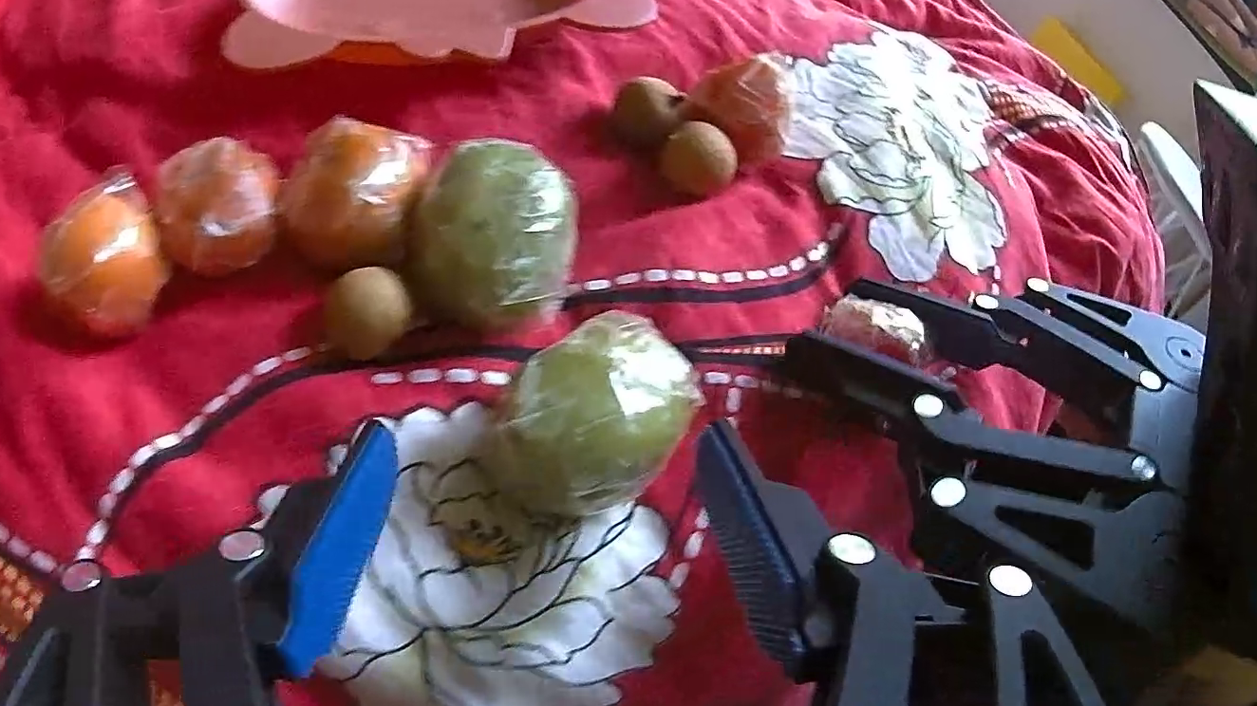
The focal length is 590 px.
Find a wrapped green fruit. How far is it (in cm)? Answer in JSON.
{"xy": [592, 412], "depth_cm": 12.0}
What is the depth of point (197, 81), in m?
0.185
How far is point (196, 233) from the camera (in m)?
0.135
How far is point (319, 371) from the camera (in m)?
0.138
